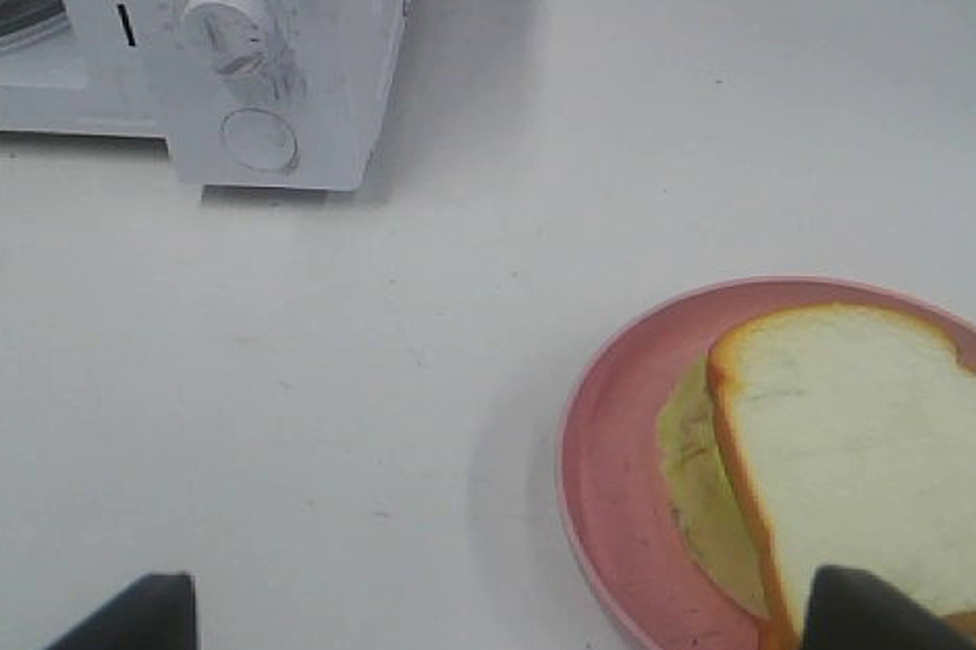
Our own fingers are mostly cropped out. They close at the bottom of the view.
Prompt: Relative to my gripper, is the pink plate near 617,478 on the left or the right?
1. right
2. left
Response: 1

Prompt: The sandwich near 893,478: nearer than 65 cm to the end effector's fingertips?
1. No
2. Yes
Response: 2

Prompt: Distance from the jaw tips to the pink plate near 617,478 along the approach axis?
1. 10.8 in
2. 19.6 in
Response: 1

